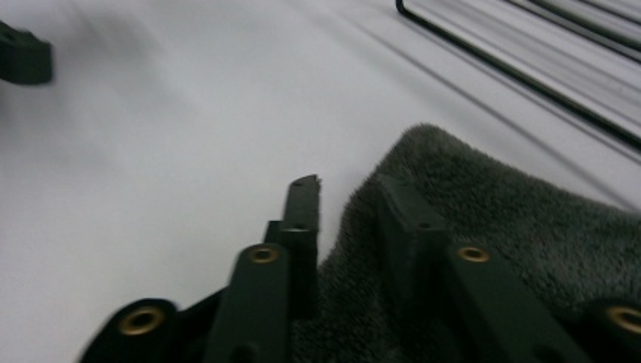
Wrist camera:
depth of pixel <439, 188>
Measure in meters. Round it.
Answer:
0.12 meters
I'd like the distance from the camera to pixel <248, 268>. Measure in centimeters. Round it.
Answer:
7 centimeters
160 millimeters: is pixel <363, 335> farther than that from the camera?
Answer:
nope
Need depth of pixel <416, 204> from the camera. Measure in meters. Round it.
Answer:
0.09 meters
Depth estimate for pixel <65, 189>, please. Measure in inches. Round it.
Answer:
6 inches
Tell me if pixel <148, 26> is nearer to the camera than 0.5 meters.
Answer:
yep
